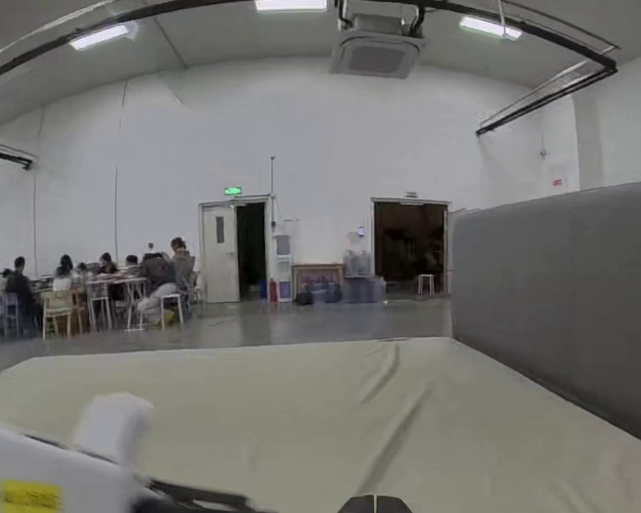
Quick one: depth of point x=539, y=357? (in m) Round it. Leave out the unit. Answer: 0.8
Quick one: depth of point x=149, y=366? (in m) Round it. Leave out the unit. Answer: 1.2
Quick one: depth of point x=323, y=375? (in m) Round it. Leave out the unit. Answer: 1.0
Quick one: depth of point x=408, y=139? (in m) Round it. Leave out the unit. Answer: 7.4
